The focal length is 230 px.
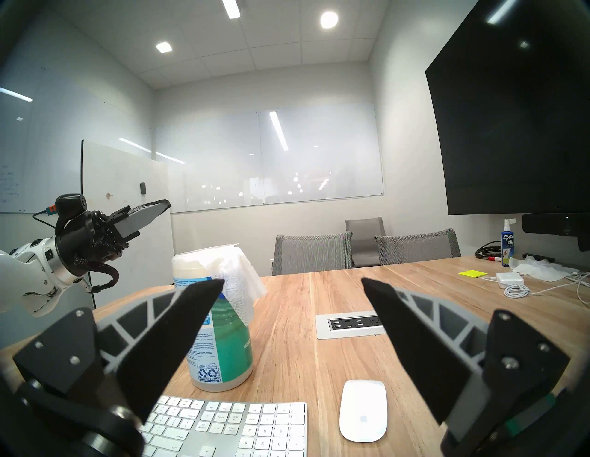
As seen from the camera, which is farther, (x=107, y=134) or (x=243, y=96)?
(x=243, y=96)

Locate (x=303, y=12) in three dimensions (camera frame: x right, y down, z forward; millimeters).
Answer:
(113, -2077, 1894)

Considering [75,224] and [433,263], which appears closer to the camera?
[75,224]

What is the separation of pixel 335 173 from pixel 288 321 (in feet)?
7.968

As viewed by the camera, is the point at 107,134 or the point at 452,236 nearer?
the point at 452,236

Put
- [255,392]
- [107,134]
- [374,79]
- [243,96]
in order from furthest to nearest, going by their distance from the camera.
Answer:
1. [243,96]
2. [374,79]
3. [107,134]
4. [255,392]

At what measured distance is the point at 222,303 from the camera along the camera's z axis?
31.3 cm

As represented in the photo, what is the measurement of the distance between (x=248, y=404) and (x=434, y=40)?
6.763 feet

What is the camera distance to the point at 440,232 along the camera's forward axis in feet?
3.700

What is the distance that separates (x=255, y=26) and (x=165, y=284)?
3.017m

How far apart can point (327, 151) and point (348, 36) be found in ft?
4.407

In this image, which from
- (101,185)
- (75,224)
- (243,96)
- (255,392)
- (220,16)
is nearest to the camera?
(75,224)

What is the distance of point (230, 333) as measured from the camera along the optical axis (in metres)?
0.315

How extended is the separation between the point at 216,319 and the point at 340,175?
104.11 inches

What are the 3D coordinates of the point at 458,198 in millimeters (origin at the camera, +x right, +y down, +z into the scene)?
(937, -137, 1164)

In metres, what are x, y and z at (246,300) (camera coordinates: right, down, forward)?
(-0.065, 0.111, 0.313)

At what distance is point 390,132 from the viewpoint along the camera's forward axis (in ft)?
7.544

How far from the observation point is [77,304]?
60.34 inches

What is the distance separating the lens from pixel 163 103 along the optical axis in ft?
9.624

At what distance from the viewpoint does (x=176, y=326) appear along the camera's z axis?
78 mm

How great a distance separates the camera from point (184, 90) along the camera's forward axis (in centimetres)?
290.5

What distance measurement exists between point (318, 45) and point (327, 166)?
4.741 feet

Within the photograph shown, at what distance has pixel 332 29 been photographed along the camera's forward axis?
2146mm
